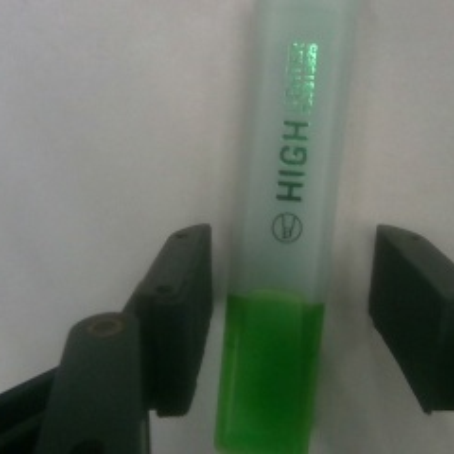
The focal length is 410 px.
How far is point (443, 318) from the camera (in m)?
0.067
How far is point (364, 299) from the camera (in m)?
0.110
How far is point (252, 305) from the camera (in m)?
0.096
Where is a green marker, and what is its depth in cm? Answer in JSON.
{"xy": [280, 260], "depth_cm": 9.6}
